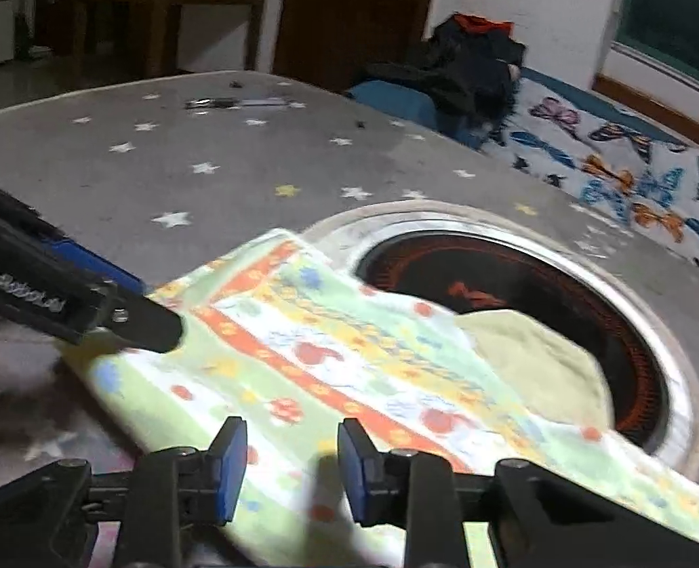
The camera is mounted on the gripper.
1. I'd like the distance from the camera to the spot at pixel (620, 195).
64.5 in
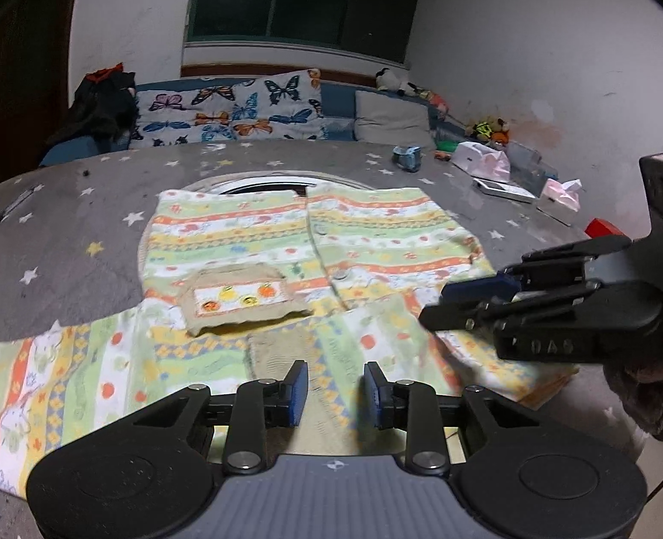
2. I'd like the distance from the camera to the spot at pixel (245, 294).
8.7 in
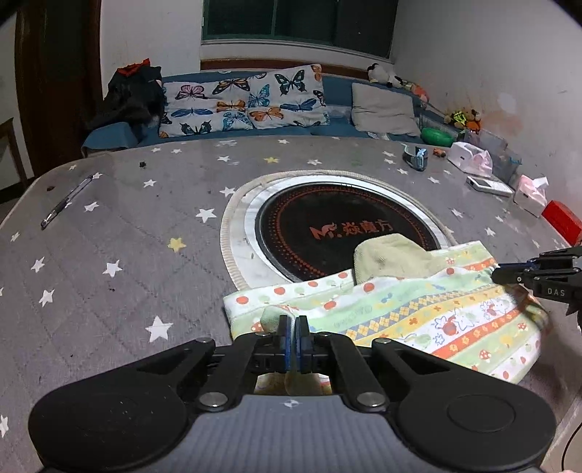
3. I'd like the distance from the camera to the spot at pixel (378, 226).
13.5 in
